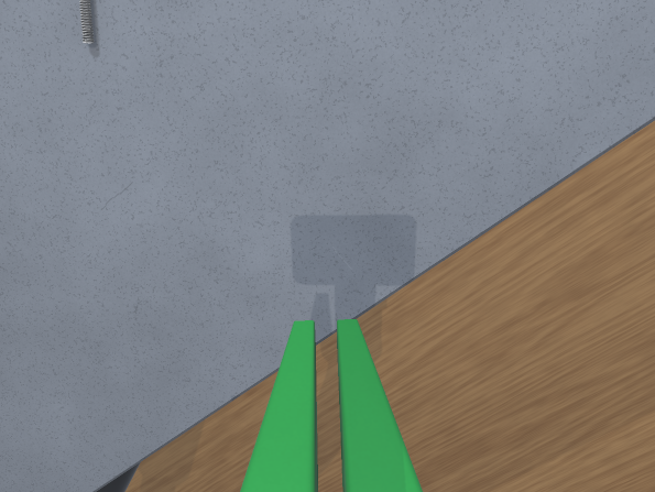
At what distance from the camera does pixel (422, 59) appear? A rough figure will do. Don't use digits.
twenty-one centimetres
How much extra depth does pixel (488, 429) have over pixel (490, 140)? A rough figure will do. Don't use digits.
one hundred twelve centimetres
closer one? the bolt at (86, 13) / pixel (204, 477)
the bolt at (86, 13)
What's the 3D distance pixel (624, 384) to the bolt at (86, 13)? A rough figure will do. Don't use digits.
one hundred twenty-nine centimetres
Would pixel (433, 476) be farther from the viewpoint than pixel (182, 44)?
yes
